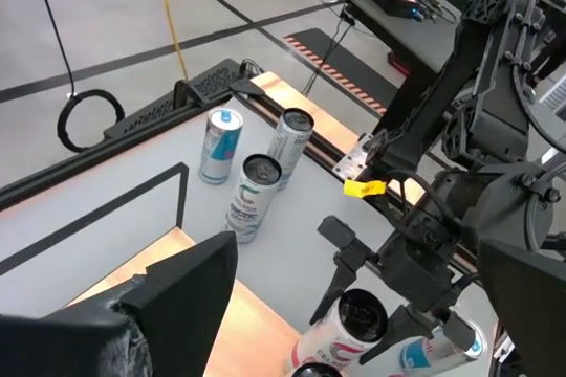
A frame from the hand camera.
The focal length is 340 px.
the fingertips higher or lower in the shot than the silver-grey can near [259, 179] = lower
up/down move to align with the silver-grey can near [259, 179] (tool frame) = down 0.082 metres
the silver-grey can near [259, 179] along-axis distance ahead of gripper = 0.329 metres
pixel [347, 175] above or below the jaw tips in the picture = above
